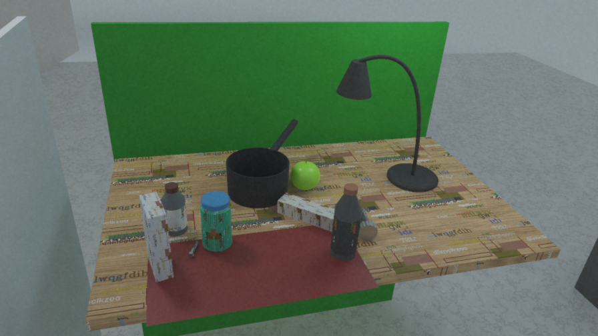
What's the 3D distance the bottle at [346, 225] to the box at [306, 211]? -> Looks like 17.3 cm.
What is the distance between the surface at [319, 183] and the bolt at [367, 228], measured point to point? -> About 28.3 cm.
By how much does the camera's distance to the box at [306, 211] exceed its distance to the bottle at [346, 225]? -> 15.1 cm farther.
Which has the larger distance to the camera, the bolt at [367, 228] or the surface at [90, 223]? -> The surface at [90, 223].
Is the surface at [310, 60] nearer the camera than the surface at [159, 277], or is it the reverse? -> The surface at [159, 277] is closer.
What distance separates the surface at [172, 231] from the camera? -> The camera is 106.1 cm from the surface at [172, 231].
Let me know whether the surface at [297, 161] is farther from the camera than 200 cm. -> No.
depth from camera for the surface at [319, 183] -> That's 131.8 cm.
